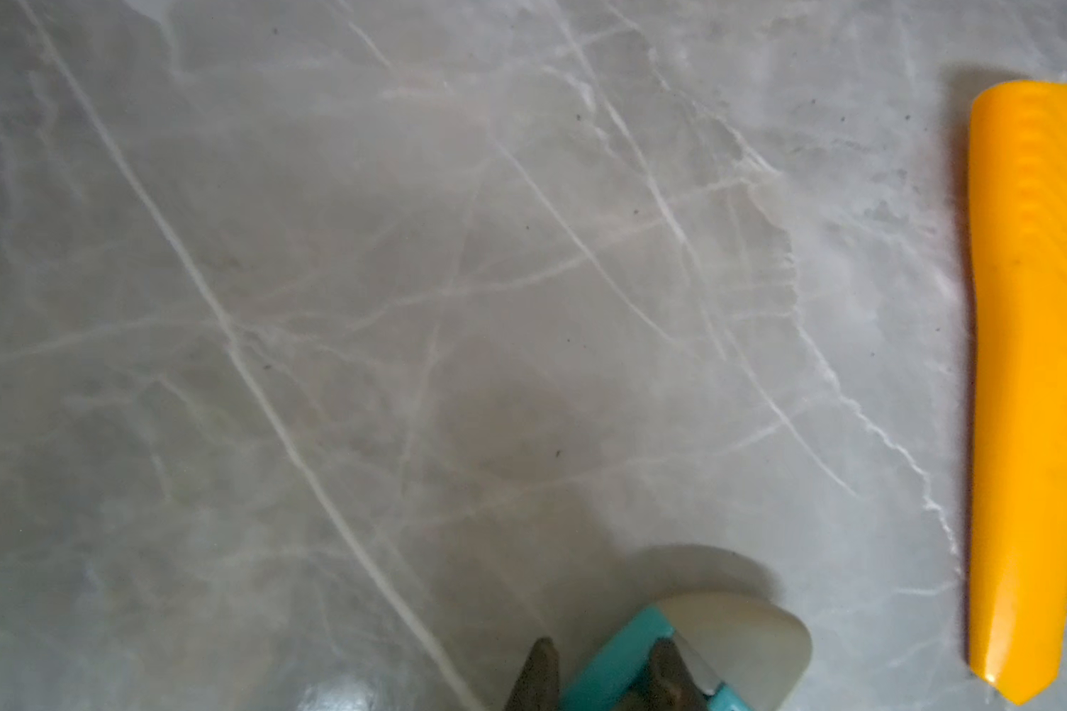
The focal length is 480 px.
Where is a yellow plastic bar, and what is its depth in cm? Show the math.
Position in the image: (1045, 128)
Opposite edges: (1017, 703), (1046, 83)
Size in the image = sqrt((1046 - 1017)^2 + (703 - 83)^2) = 621 px
Physical size ≈ 14.0 cm
Distance = focal length * physical size / size in the image = 480 * 14.0 / 621 = 10.8 cm
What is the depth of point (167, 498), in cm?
9.2
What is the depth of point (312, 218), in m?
0.10
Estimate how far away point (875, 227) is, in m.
0.12
